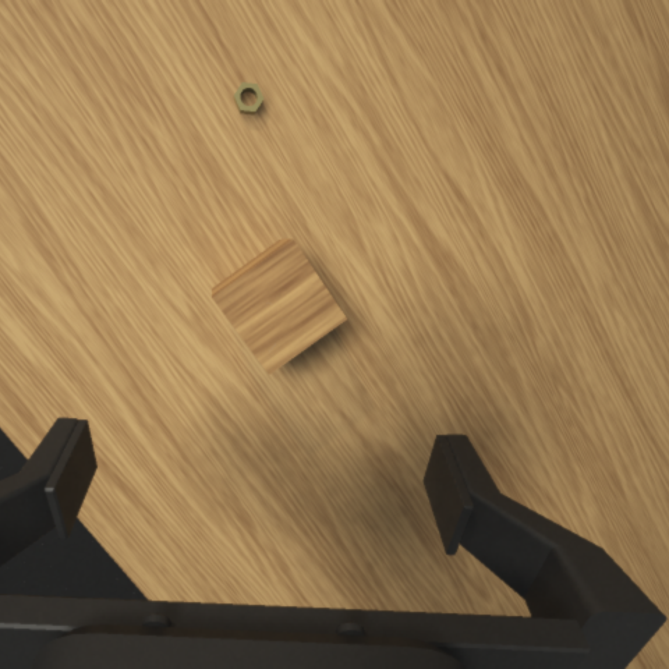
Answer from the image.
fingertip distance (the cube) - 98 mm
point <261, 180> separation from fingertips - 163 mm
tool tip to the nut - 186 mm
